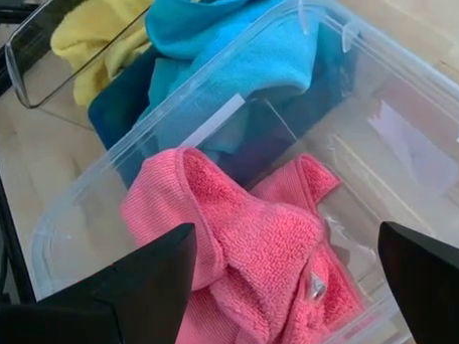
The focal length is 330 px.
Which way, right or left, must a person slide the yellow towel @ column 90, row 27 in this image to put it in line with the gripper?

Right

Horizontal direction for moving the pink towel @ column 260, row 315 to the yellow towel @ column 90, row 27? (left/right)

Left

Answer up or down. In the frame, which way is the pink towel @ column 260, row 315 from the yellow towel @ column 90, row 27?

Down

